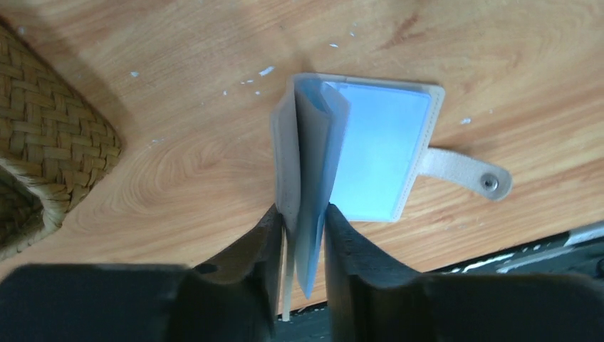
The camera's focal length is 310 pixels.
Input: Is 3 inches more than the distance from the fingertips to the woven tray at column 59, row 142? (yes/no)
Output: No
